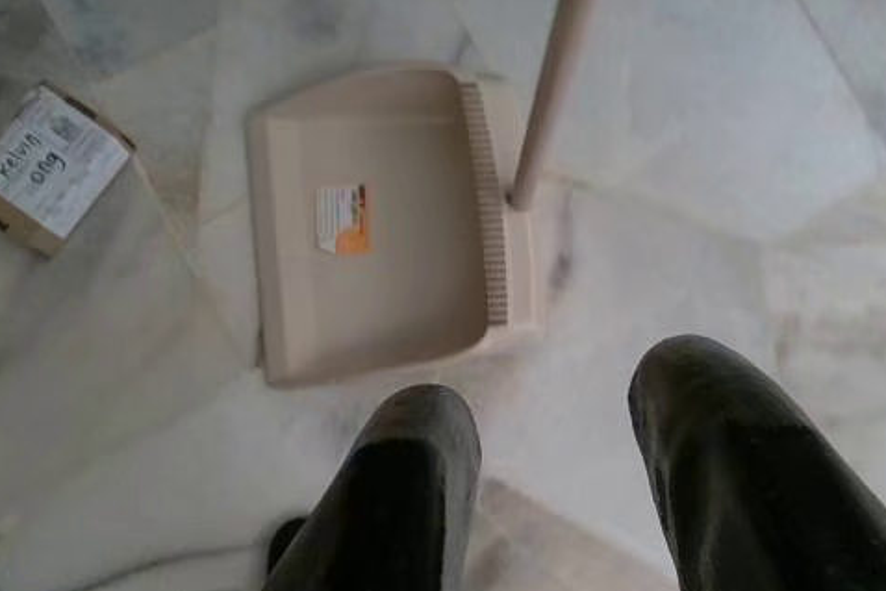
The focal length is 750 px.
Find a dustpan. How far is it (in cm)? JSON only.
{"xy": [373, 226], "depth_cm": 65.8}
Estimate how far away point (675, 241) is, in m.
0.70
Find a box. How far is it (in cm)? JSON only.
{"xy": [43, 169], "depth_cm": 61.9}
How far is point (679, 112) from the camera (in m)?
0.71
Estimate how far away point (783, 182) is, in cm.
71.7
